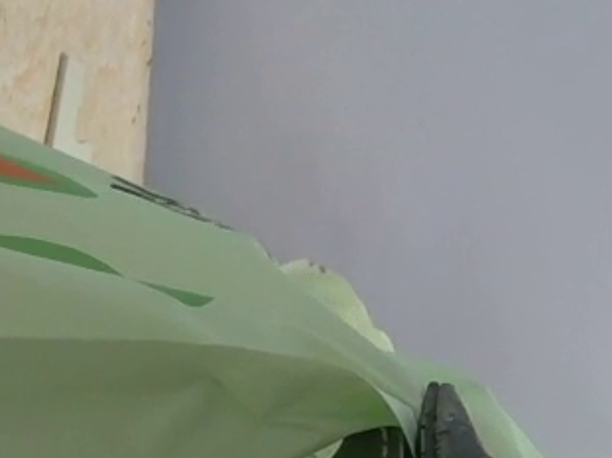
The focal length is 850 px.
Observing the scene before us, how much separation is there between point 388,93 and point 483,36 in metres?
0.117

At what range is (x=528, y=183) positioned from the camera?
940 mm

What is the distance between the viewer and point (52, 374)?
148 mm

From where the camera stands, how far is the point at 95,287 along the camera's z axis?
0.518 feet

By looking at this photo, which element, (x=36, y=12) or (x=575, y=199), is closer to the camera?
(x=36, y=12)

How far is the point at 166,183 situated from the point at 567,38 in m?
0.466

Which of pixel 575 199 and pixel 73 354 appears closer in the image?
pixel 73 354

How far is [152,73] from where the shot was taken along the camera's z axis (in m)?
0.945

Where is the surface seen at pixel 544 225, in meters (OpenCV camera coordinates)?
(0.274, -0.005, 0.951)

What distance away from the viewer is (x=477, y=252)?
969 millimetres

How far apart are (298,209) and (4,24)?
486mm

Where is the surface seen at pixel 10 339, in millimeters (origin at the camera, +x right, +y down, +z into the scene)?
(-49, 19, 148)

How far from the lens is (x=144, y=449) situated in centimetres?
14.7

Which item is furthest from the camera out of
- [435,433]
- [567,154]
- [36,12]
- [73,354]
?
[567,154]

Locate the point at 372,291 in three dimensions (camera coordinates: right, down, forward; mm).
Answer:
(81, 74, 994)

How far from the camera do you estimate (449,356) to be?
1009 millimetres

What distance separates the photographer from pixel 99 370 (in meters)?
0.148

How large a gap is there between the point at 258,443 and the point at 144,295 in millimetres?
34

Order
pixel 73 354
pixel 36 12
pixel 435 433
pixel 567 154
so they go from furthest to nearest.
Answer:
pixel 567 154 → pixel 36 12 → pixel 73 354 → pixel 435 433

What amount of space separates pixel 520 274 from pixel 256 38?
0.394 m

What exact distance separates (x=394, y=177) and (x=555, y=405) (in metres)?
0.350

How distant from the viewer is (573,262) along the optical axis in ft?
3.147
